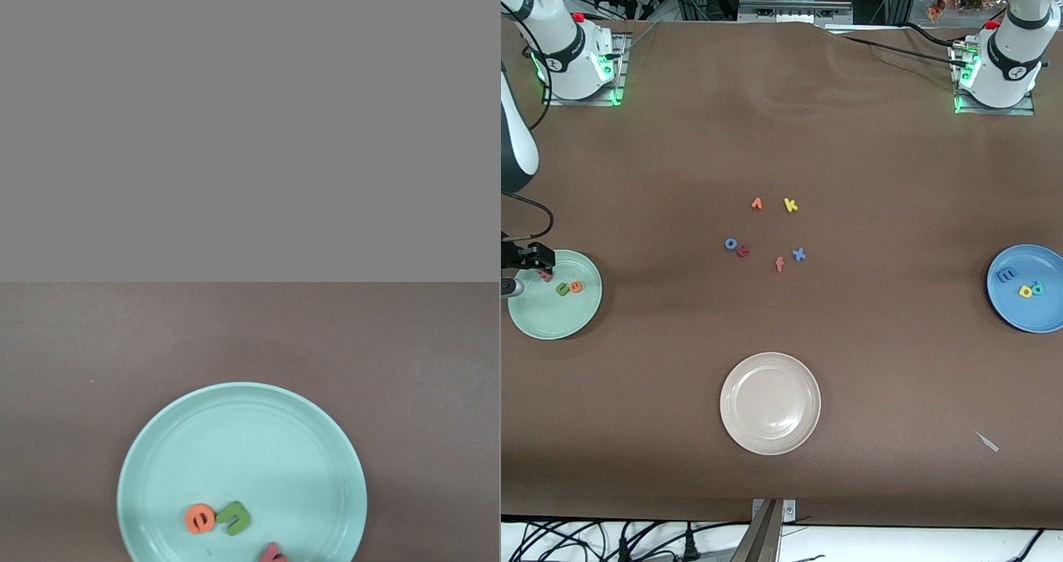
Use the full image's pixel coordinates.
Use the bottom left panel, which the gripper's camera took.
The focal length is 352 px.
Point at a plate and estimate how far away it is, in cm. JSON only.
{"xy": [233, 452], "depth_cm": 29.1}
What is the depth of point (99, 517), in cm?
30.8
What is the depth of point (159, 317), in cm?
27.9
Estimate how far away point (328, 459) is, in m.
0.286
